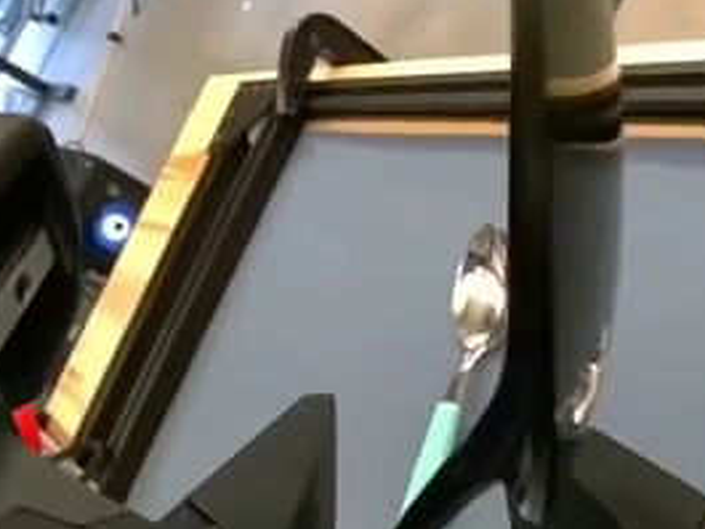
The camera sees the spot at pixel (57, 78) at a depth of 148.0 inches.
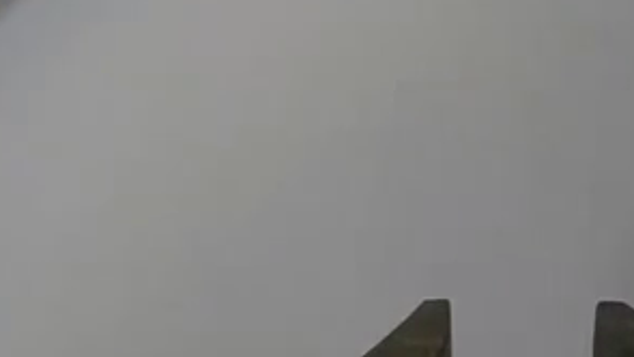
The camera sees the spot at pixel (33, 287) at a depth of 9.5 inches.
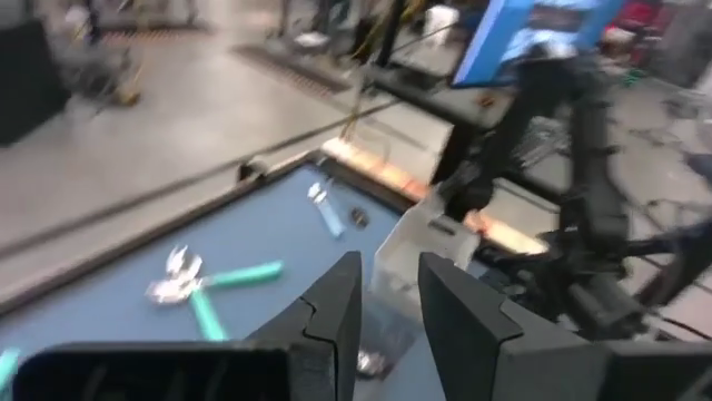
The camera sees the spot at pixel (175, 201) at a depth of 74.9 inches.
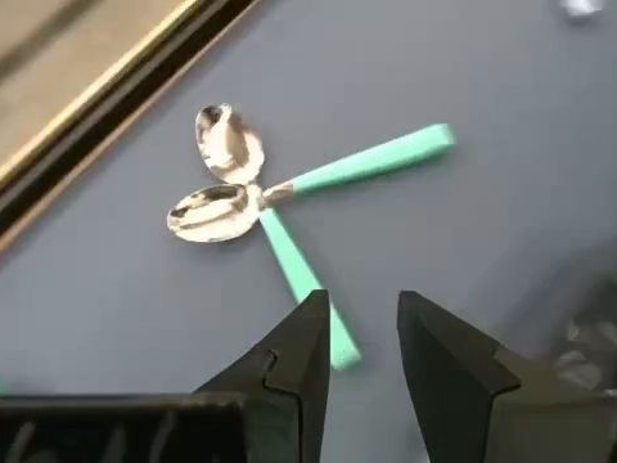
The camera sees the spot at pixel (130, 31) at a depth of 52.1 inches.
